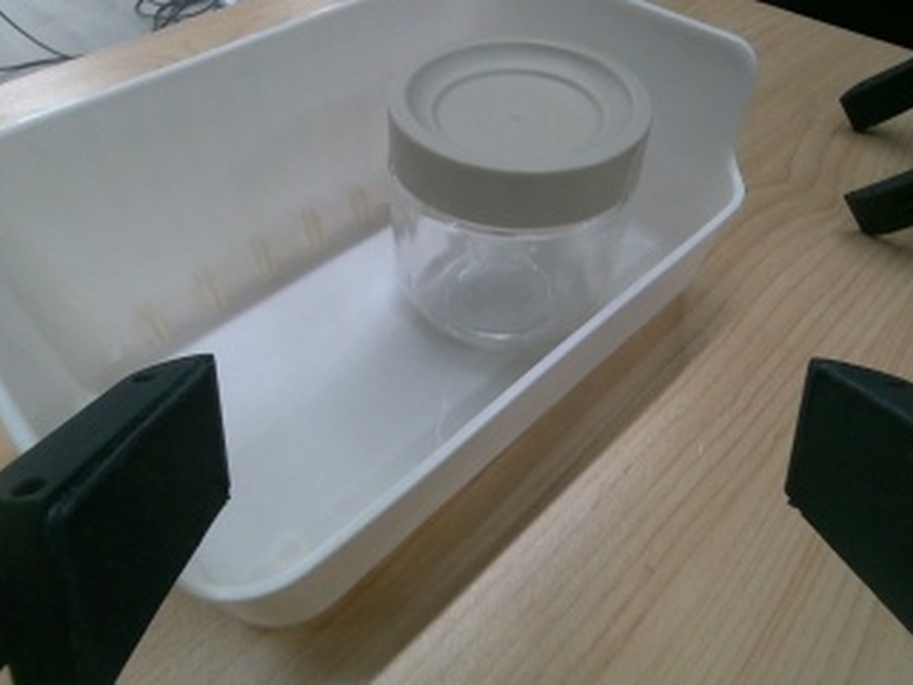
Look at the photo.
Q1. Edge to edge, how wide is the jar in mm? Digits only.
A1. 70

Q2. The jar — real length in mm? Digits only.
A2. 101

Q3. please estimate depth for the jar
In mm, please. Digits only.
A3. 190

